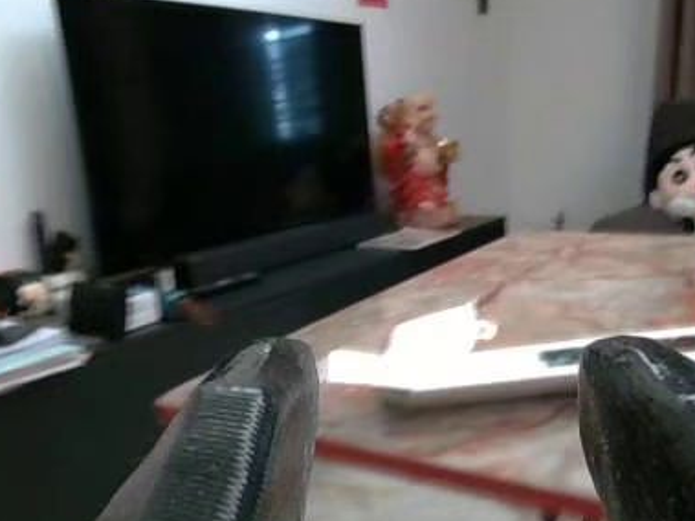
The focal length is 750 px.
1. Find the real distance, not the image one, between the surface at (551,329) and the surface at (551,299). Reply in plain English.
Looks like 4.3 inches.
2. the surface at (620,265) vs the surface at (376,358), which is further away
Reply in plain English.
The surface at (620,265), it's more distant.
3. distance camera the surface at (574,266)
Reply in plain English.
Roughly 38.6 inches from the viewpoint.
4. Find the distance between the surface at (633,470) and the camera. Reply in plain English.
About 3.2 inches from the camera.
